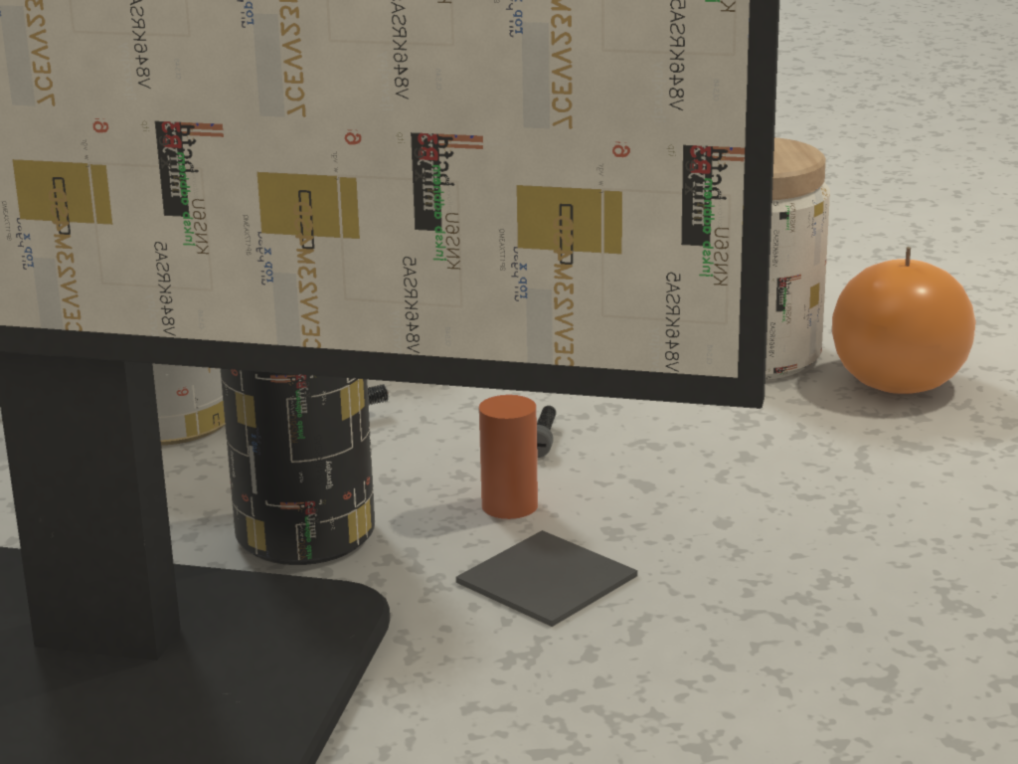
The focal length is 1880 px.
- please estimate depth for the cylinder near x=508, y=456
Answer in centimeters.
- approx. 88.6 cm
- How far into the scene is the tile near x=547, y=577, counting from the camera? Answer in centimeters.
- approx. 84.2 cm
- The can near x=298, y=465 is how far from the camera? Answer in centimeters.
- approx. 83.8 cm
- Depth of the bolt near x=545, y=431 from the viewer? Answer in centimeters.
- approx. 95.7 cm
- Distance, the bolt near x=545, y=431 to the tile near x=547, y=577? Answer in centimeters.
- approx. 13.0 cm
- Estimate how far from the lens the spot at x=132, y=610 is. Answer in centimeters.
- approx. 76.5 cm
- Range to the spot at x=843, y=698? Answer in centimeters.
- approx. 75.4 cm
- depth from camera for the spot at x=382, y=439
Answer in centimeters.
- approx. 98.4 cm
